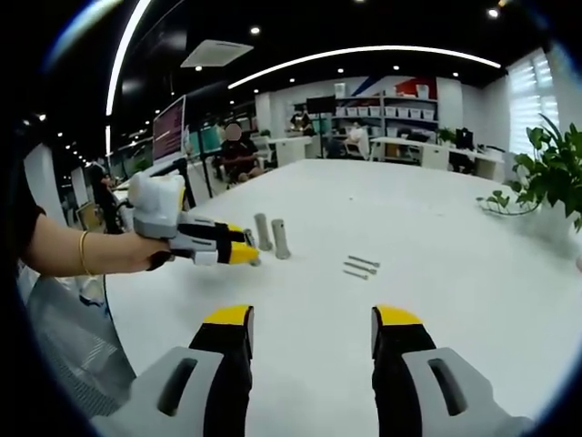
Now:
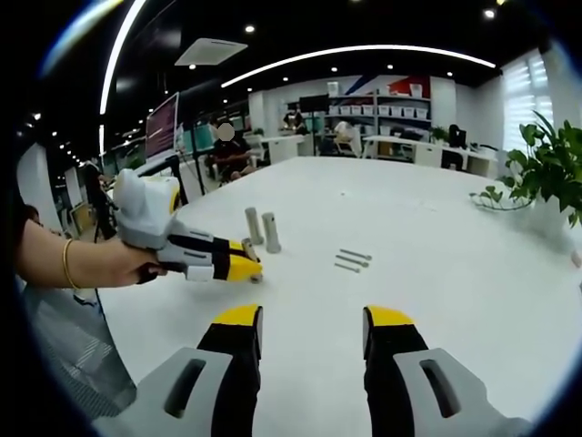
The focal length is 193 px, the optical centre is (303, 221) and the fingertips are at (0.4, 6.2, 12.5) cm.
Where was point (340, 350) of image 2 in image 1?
[346, 352]
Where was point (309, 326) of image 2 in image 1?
[316, 330]
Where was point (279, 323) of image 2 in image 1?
[284, 325]
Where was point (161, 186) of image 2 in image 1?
[171, 184]
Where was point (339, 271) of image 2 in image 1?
[347, 277]
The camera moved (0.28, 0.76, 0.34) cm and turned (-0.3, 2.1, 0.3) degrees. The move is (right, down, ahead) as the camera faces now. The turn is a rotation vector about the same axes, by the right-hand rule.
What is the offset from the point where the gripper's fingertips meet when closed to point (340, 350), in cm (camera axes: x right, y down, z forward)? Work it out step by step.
In image 1: (346, 352)
Lens distortion: too large to triangulate
Depth ~ 15.7 cm
Right of the camera ~ 3.7 cm
Down from the camera ~ 12.7 cm
Offset = (right, down, depth) - fingertips = (3.7, 12.7, 15.7) - (0.4, 6.2, 12.5) = (3.3, 6.5, 3.2) cm
Between the fingers? no
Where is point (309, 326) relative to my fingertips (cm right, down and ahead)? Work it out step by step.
In image 1: (316, 330)
Lens distortion: too large to triangulate
Depth ~ 18.7 cm
Right of the camera ~ 0.7 cm
Down from the camera ~ 11.4 cm
Offset = (right, down, depth) - fingertips = (0.7, 11.4, 18.7) - (0.4, 6.2, 12.5) = (0.3, 5.2, 6.2) cm
Between the fingers? no
